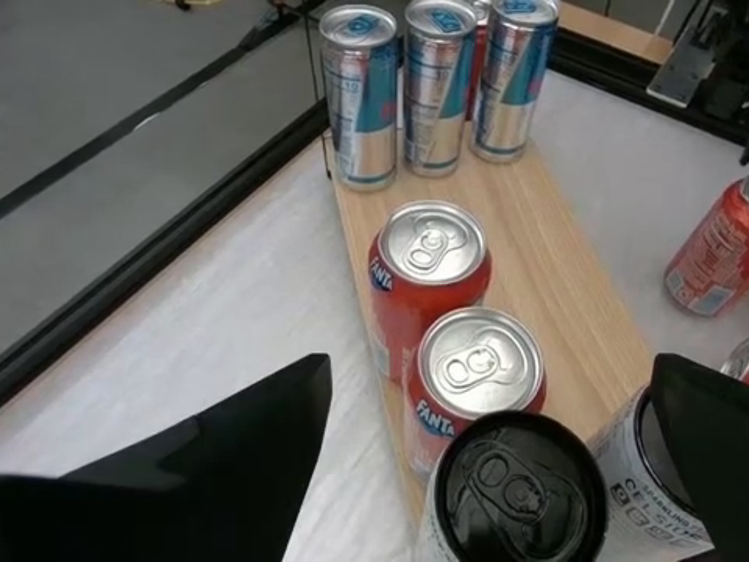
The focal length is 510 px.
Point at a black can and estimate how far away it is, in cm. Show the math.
Pixel: (515, 476)
Edges: (429, 486), (604, 486)
Span in pixels = 604 − 429 = 175 px
True span ≈ 5.5 cm
Depth = focal length × true span ÷ span in pixels = 510 × 5.5 ÷ 175 = 16.0 cm
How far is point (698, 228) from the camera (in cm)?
40.7
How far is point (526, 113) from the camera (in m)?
0.429
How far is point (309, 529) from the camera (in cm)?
32.2
